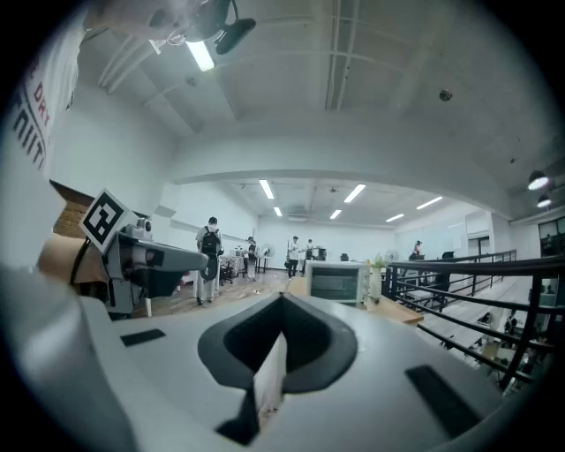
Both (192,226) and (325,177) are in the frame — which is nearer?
(325,177)

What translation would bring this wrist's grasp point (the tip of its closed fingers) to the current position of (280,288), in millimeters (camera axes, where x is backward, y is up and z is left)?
(-3571, -1745, 109)

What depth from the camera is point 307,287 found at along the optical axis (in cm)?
78.6

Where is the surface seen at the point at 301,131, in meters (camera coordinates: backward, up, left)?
(-1.767, 1.464, -0.263)

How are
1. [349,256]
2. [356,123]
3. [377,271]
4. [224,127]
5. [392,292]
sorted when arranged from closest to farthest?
1. [377,271]
2. [392,292]
3. [356,123]
4. [224,127]
5. [349,256]

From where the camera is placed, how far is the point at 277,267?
5437mm

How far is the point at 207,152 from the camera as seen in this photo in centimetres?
190.6

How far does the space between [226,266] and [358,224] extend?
5297 mm

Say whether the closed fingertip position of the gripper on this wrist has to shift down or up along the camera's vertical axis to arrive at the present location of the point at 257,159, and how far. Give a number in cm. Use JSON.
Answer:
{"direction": "up", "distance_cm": 101.7}

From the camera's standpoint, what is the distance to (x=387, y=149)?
61.78 inches

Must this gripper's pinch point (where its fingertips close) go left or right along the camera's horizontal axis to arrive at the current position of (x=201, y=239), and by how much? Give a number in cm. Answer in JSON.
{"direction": "left", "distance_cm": 132.8}

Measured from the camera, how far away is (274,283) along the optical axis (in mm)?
4068

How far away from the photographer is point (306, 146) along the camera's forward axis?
5.610ft

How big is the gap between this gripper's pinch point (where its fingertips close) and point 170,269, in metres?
0.144

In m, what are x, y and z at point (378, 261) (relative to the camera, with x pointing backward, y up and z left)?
(-0.859, -0.262, -0.704)

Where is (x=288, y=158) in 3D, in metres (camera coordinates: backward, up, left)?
(-1.707, 0.940, -0.054)

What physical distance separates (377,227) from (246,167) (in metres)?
5.744

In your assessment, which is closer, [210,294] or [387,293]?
[387,293]

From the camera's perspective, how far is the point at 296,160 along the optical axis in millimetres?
1689

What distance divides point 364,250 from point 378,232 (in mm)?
1036

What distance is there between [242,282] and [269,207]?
327.0 centimetres

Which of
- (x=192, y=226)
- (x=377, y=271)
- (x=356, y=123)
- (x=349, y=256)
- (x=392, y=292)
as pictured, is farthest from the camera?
(x=349, y=256)

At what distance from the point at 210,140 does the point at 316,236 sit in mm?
4748

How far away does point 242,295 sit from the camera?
9.091ft

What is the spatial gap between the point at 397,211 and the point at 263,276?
20.674 feet

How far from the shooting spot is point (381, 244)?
195.30 inches

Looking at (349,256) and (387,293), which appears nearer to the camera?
(387,293)
